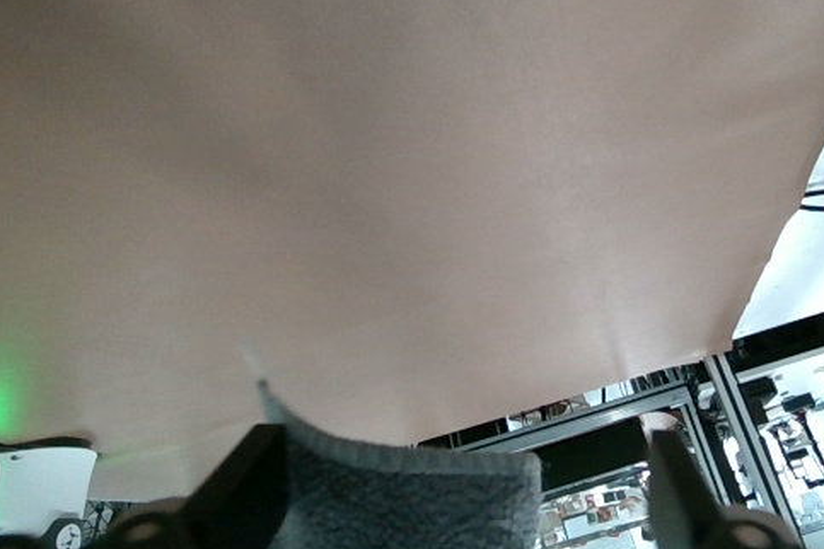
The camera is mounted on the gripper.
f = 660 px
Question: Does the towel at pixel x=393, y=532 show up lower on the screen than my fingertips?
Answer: yes

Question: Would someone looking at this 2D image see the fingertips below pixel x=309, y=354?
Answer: yes

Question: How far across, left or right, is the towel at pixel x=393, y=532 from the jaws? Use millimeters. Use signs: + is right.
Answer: -16

